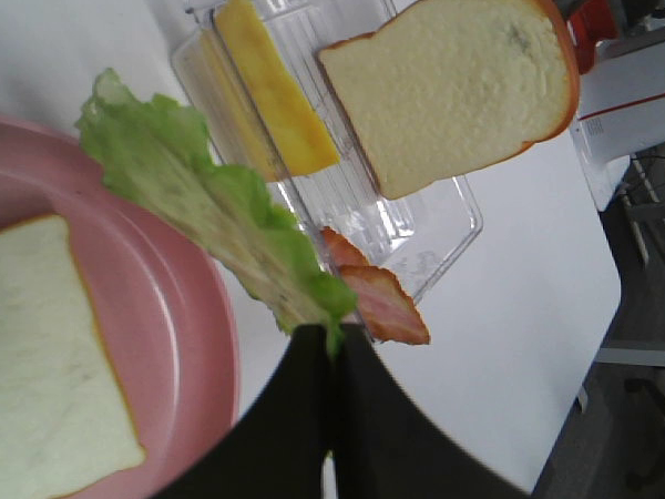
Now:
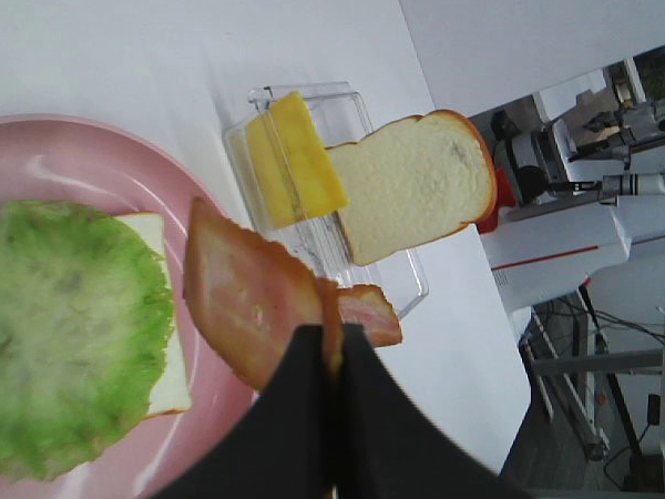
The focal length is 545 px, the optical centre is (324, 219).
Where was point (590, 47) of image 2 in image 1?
out of view
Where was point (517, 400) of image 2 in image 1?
[604, 306]
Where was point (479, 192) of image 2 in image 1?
[551, 97]
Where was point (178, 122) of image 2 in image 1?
[96, 53]
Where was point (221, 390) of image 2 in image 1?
[191, 421]
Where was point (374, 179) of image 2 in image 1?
[399, 86]
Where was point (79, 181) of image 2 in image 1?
out of view
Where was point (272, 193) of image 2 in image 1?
[245, 138]
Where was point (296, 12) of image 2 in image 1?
out of view
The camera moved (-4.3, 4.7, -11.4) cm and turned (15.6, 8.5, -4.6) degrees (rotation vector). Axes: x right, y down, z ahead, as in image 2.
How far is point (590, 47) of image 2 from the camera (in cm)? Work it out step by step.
Same point in image 1: out of view, so can't triangulate
Estimated depth ≈ 67.7 cm
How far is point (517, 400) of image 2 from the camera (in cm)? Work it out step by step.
Same point in image 1: (604, 306)
Lens distortion: small
With the camera's turn undone = (604, 306) rotated by (-15.6, -8.5, 4.6) degrees = (514, 479)
Parallax in y = 479 - 400 = 79 px
Pixels from centre = 479 - 219 = 260 px
Depth = (focal length · move down - pixels from centre · move ahead) / parallax = (545 · 4.7 - 260 · (-11.4)) / 79 = (2561.5 - (-2964)) / 79 = 5525.5 / 79 = 69.9 cm
